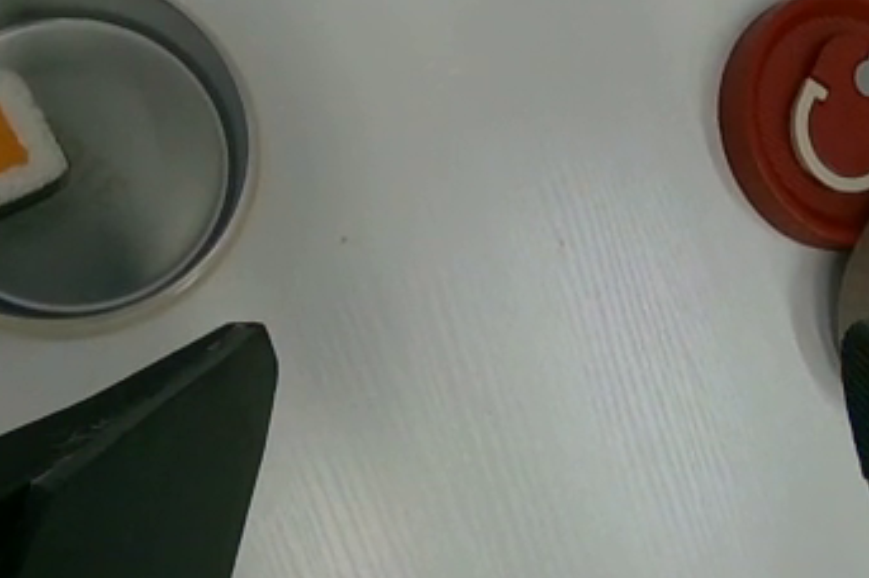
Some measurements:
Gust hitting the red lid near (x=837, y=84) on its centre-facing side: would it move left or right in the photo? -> right
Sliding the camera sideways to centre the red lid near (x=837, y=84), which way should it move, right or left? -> right
